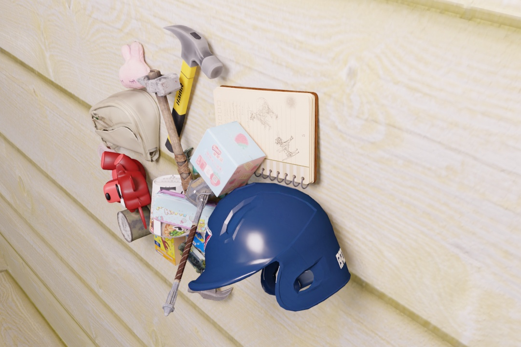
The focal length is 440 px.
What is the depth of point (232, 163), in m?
0.776
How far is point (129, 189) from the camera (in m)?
1.065
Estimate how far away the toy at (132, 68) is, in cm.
101.3
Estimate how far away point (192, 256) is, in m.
1.154
